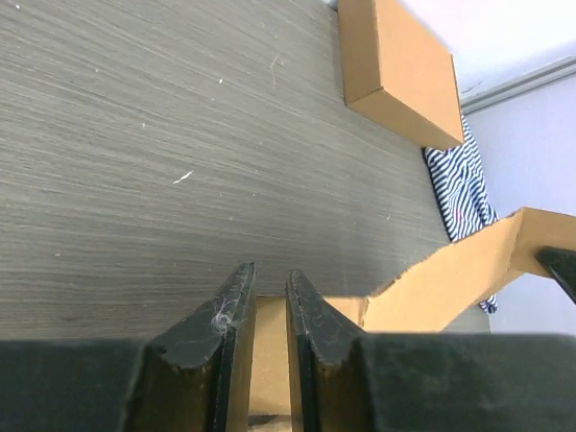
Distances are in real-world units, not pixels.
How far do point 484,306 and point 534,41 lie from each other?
1.642ft

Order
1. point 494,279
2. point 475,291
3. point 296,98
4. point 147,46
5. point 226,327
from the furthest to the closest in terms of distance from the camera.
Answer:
1. point 296,98
2. point 147,46
3. point 494,279
4. point 475,291
5. point 226,327

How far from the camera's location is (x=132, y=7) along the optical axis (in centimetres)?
36.6

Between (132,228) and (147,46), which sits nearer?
(132,228)

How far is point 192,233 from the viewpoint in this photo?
361mm

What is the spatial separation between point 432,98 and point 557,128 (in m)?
0.349

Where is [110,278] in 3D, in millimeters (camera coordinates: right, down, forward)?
(-134, 47, 300)

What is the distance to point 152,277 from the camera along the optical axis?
32.5 centimetres

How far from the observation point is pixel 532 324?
79.4 centimetres

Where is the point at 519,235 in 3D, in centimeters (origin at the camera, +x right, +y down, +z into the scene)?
(19.2, 1.6, 34.4)

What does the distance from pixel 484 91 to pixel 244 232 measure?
29.81 inches

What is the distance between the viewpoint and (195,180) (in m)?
0.376

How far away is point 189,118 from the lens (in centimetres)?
38.5

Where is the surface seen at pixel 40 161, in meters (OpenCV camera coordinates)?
(-0.176, -0.039, 0.283)

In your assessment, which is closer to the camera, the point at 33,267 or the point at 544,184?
the point at 33,267

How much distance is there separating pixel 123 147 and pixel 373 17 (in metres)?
0.418

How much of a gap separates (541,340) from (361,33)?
0.620 metres

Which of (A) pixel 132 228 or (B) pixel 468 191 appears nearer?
(A) pixel 132 228

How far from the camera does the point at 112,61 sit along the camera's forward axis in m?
0.340

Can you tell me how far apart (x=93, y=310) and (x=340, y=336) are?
257mm

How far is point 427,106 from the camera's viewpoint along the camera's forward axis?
63.8 centimetres

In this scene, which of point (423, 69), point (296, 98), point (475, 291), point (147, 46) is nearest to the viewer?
point (475, 291)

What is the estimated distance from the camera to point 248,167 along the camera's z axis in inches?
16.84
